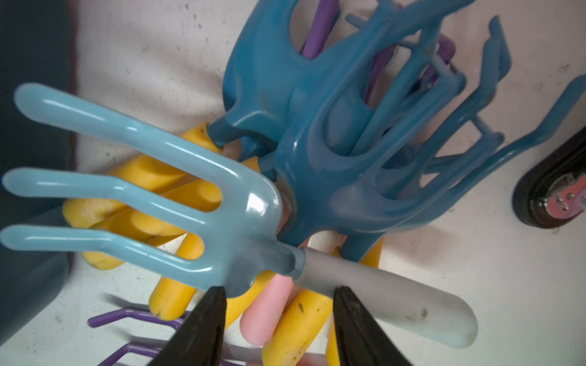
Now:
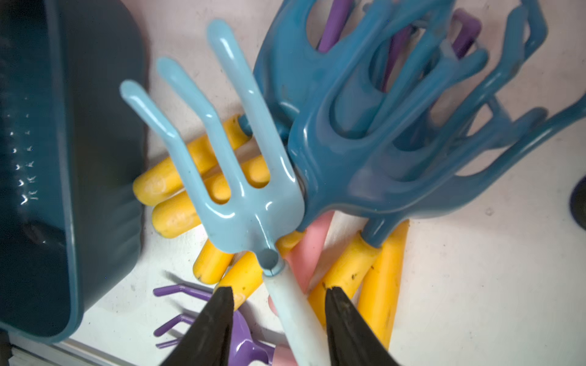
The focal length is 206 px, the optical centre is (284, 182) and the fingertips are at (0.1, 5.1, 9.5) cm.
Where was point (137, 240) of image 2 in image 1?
[63, 259]
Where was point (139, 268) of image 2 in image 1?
[67, 294]
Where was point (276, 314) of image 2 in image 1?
[245, 334]
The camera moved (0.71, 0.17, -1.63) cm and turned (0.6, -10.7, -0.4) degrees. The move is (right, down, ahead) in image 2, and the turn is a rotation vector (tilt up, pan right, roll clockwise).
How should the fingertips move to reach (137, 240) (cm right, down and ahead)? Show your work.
In image 1: (63, 259)
Lens distortion: small
Corrected for the turn = (63, 259) rotated by (-0.6, 10.7, 0.4) degrees = (132, 248)
Shift in y = 248 - 240 = 8 px, too small to triangulate
Estimated depth ≈ 18.1 cm
Right of the camera ≈ -13.0 cm
Down from the camera ≈ 4.8 cm
From the fingertips = (right, down, depth) - fingertips = (-13.0, 4.8, 18.1) - (0.1, 5.1, 9.5) = (-13.1, -0.3, 8.6) cm
Would closing now pinch that exact spot? no
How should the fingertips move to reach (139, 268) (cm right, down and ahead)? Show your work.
In image 1: (67, 294)
Lens distortion: small
Corrected for the turn = (67, 294) rotated by (-0.6, 10.7, 0.4) degrees = (134, 278)
Shift in y = 278 - 268 = 10 px
Pixels from centre = 278 - 182 = 96 px
Depth = (focal length × move down - pixels from centre × move ahead) / shift = (206 × 0.17 - 96 × (-1.63)) / 10 = (35.02 - (-156.48)) / 10 = 191.5 / 10 = 19.1 cm
Right of the camera ≈ -13.5 cm
Down from the camera ≈ 7.5 cm
From the fingertips = (right, down, depth) - fingertips = (-13.5, 7.5, 19.1) - (0.1, 5.1, 9.5) = (-13.6, 2.4, 9.6) cm
Would closing now pinch that exact spot? no
